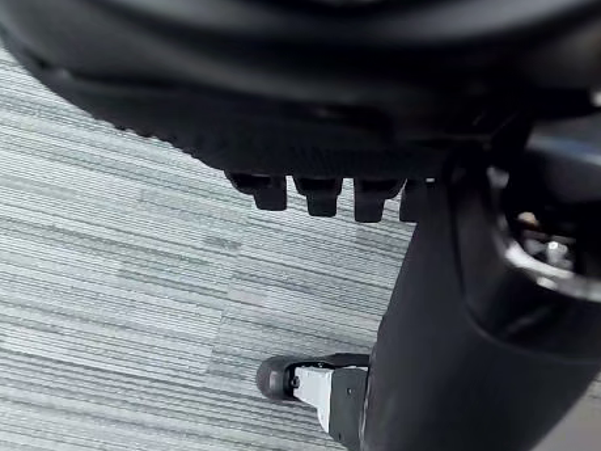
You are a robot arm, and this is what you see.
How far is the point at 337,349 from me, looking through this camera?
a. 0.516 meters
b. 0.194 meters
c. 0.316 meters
a
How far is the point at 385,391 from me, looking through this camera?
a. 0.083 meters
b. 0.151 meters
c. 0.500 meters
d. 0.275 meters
a
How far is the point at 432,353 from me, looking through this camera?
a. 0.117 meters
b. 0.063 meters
b
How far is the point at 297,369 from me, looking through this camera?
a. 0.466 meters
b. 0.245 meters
a
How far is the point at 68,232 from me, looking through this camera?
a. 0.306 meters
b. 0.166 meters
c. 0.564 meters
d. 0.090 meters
c
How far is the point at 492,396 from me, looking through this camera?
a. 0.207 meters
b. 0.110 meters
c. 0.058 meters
c
